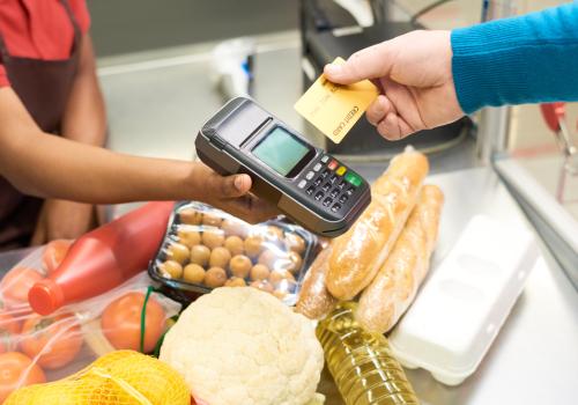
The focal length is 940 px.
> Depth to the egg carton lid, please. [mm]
Roughly 1041 mm
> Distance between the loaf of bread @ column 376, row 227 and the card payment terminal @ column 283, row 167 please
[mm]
Roughly 157 mm
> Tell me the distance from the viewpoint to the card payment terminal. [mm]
Roughly 980 mm
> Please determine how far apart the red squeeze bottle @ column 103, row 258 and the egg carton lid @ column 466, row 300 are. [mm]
Roughly 407 mm
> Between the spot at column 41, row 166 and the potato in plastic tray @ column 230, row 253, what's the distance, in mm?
Roughly 260 mm
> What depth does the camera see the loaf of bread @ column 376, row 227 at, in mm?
Roughly 1078 mm
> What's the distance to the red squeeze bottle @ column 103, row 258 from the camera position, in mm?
Roughly 1060 mm
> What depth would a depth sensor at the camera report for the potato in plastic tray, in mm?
Roughly 1090 mm
